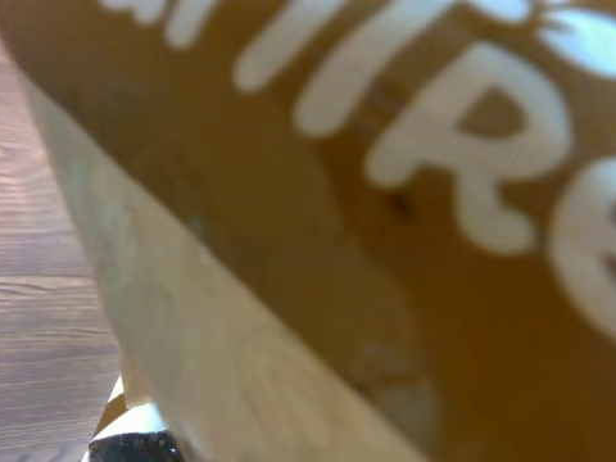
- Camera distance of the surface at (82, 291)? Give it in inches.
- The surface at (82, 291) sits about 17.0 in away.
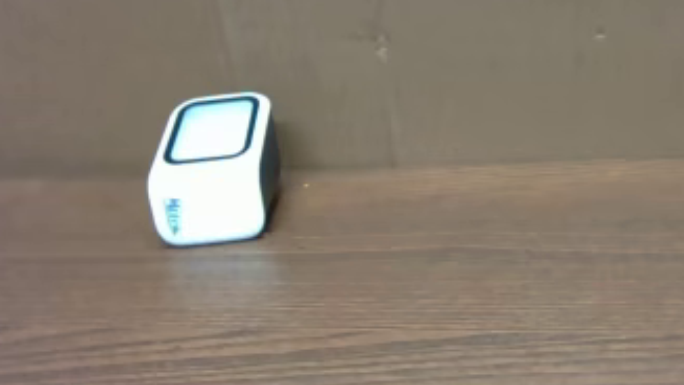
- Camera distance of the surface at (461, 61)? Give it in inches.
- The surface at (461, 61) sits about 23.1 in away.
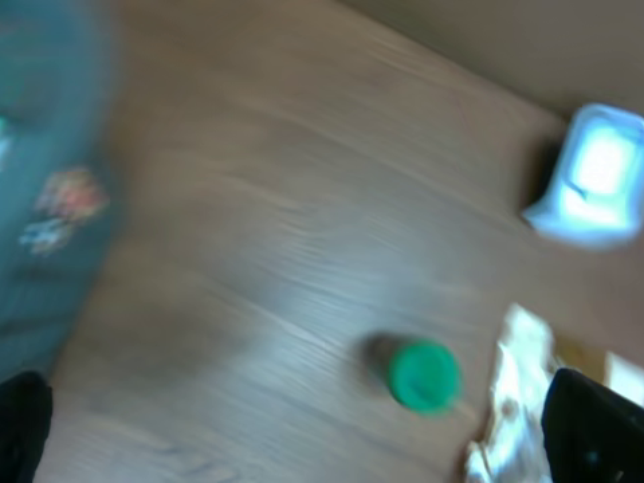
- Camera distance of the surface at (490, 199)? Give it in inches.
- The surface at (490, 199) sits about 21.5 in away.
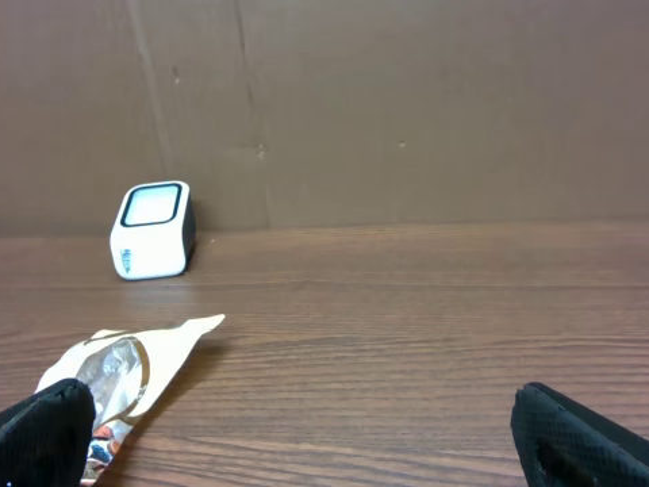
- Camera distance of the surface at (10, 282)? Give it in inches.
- The surface at (10, 282) sits about 22.2 in away.
